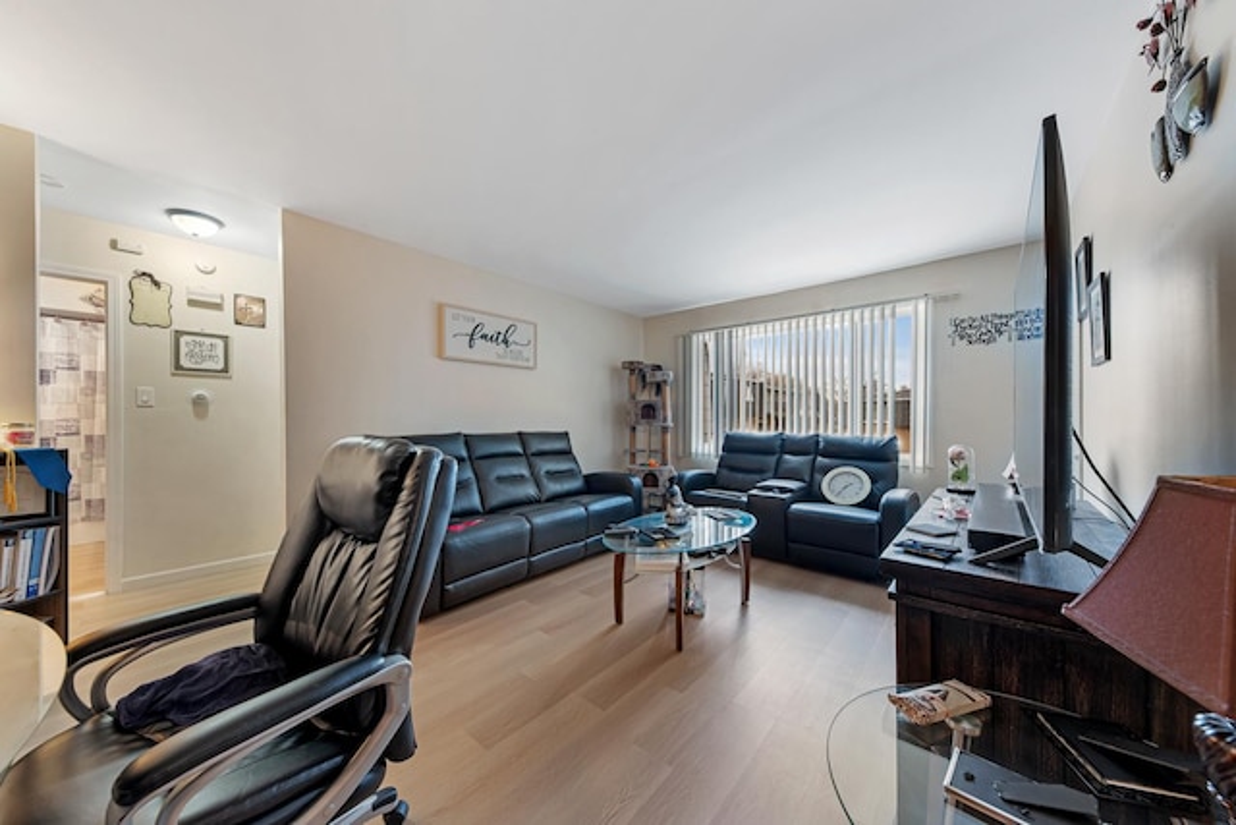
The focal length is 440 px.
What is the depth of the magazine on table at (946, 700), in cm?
94.3
